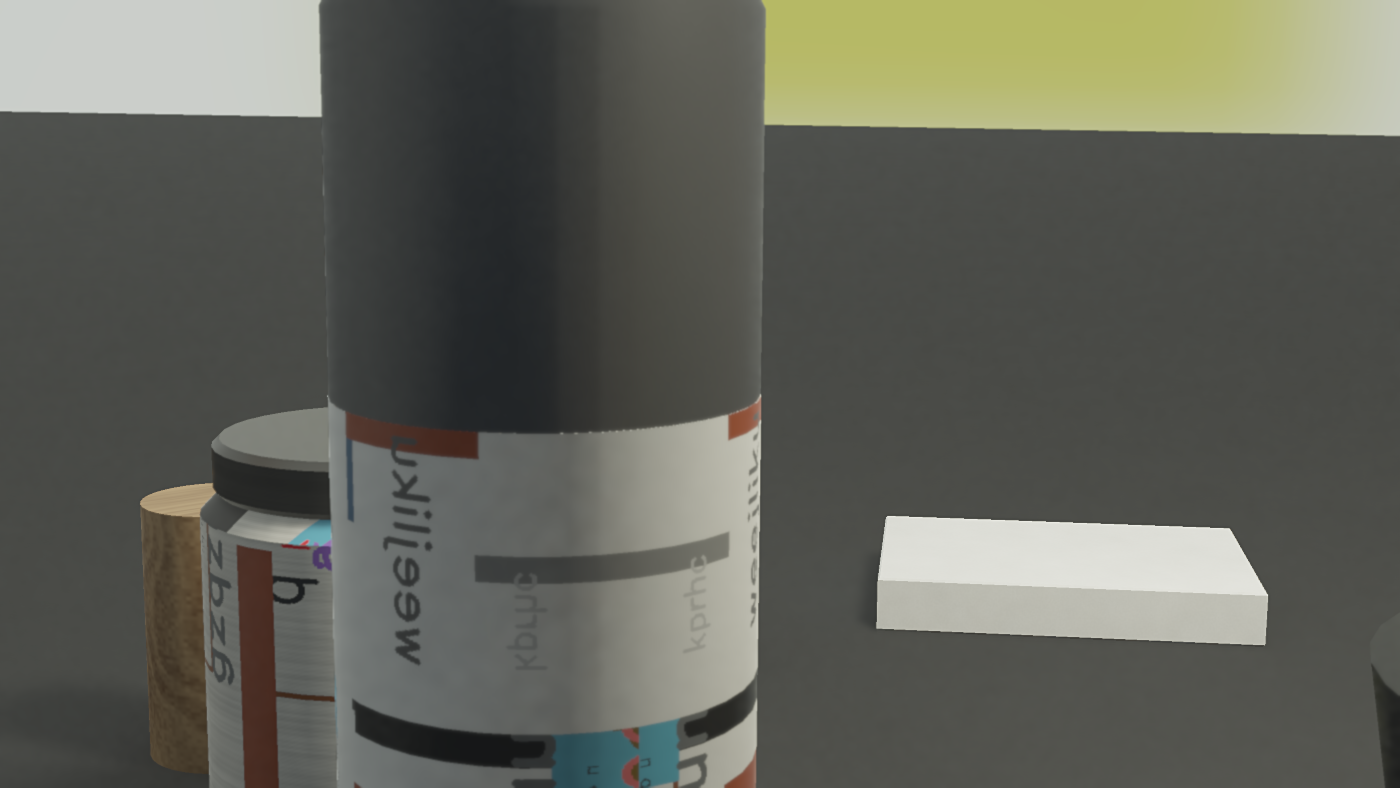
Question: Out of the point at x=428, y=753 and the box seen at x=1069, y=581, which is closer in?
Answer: point at x=428, y=753

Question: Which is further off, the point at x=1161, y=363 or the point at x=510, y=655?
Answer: point at x=1161, y=363

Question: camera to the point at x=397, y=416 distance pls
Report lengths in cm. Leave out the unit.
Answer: 37.6

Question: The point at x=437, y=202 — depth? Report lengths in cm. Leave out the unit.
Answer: 36.4

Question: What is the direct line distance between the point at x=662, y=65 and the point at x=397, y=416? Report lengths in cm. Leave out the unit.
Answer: 8.2

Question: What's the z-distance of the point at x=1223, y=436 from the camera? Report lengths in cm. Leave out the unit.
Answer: 116.6

